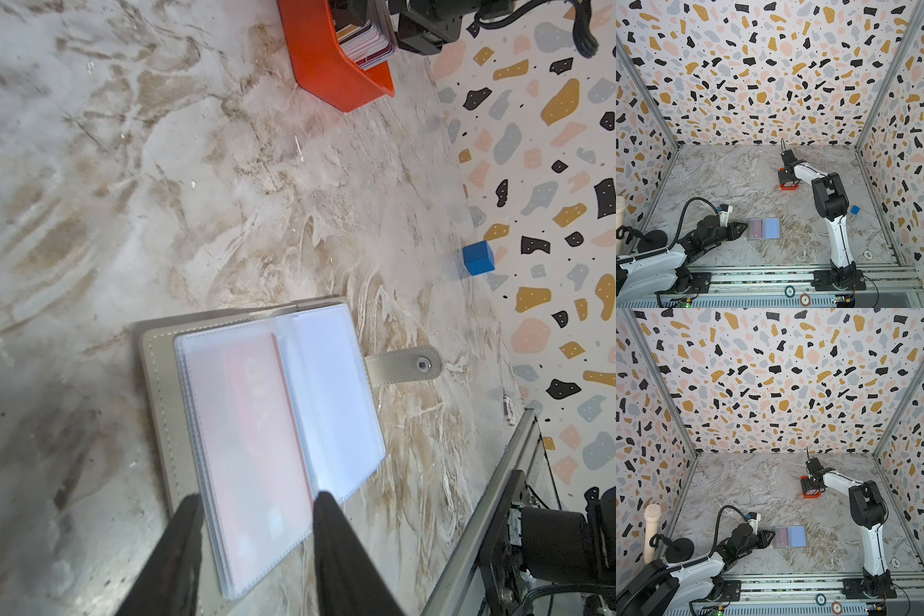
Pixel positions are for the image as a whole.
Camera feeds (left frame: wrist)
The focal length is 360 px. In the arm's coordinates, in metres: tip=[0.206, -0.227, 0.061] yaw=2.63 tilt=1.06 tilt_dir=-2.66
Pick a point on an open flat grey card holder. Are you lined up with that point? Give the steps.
Open flat grey card holder: pixel (162, 399)
Where the gripper would land, going straight down: (152, 504)
Offset right in the image ≈ -0.003 m
Offset up in the image ≈ 0.034 m
Image right, in the arm's axes = (cos(yaw), sin(yaw)) = (cos(2.63), sin(2.63)) = (-0.872, 0.490)
Image up, in the arm's axes = (-sin(yaw), cos(yaw)) = (-0.490, -0.872)
Move = offset right × image right + offset up × image up = -0.003 × (-0.872, 0.490) + 0.034 × (-0.490, -0.872) = (-0.014, -0.031) m
New position = tip + move = (0.206, -0.227) + (-0.014, -0.031) = (0.192, -0.258) m
Length of the move = √((-0.014)² + (-0.031)²) = 0.034 m
Lined up (within 0.02 m)? 0.034 ≥ 0.02, so no
